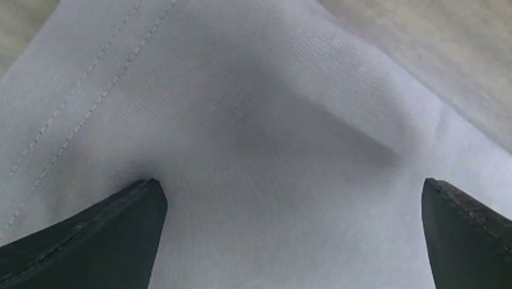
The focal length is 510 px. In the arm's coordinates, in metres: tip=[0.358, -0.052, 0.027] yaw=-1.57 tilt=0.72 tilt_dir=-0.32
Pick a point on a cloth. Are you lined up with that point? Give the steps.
Cloth: pixel (185, 66)
Going straight down, the gripper lands at: (281, 178)
Gap right in the image ≈ -0.028 m
Gap up in the image ≈ 0.036 m
Image right, in the arm's axes = (cos(yaw), sin(yaw)) = (cos(-1.57), sin(-1.57)) = (0.001, -1.000)
Image up, in the arm's axes = (-sin(yaw), cos(yaw)) = (1.000, 0.001)
Move = gap right × image right + gap up × image up = -0.028 × (0.001, -1.000) + 0.036 × (1.000, 0.001) = (0.036, 0.028) m
New position = tip + move = (0.358, -0.052) + (0.036, 0.028) = (0.394, -0.024) m
Length of the move = √(0.036² + 0.028²) = 0.046 m
Lined up (within 0.02 m)? 0.046 ≥ 0.02, so no
